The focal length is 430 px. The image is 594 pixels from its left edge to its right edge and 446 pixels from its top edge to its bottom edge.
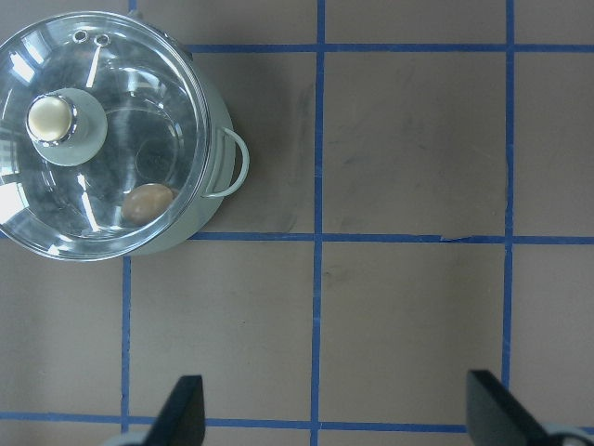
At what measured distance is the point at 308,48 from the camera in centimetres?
53.8

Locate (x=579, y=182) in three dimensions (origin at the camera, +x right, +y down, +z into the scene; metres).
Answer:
(0.344, -0.047, 0.530)

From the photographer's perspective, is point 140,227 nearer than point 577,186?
Yes

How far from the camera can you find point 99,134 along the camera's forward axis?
374 mm

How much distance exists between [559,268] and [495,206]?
110 mm

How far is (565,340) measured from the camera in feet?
1.75

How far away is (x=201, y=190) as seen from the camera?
0.42 meters

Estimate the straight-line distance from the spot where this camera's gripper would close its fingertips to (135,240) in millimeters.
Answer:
307

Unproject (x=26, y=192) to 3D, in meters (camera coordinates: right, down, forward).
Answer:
(-0.283, -0.028, 0.438)

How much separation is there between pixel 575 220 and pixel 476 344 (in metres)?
0.20

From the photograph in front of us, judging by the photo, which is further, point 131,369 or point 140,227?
point 131,369

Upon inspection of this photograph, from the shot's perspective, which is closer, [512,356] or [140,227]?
[140,227]

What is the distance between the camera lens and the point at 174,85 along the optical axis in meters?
0.44

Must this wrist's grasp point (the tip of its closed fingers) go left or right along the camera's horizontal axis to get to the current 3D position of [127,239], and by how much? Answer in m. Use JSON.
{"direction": "left", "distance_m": 0.180}

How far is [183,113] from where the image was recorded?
1.511 ft

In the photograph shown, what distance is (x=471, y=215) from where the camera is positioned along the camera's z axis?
1.755 ft

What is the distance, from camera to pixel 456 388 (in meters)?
0.54

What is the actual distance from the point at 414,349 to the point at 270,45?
1.389ft

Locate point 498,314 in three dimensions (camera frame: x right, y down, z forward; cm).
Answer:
(24.5, 11.8, 53.5)

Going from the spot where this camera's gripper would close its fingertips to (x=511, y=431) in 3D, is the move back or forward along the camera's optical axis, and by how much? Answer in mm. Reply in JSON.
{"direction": "back", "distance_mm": 46}

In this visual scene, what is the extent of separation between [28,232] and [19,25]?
12.21 inches

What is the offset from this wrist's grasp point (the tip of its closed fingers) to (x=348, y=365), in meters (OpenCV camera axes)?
(0.047, 0.123, 0.382)

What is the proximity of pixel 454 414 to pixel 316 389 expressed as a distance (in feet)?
0.57

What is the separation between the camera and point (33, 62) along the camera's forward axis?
427mm

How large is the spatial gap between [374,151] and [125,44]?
11.90 inches
